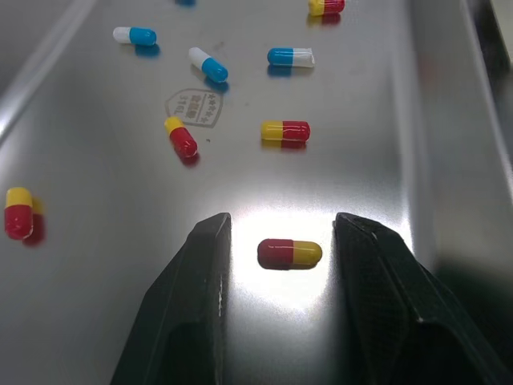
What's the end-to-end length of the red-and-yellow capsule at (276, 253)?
2.0 centimeters
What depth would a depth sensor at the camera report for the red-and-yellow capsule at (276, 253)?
9.7 centimeters
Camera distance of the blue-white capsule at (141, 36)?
14.3 centimeters
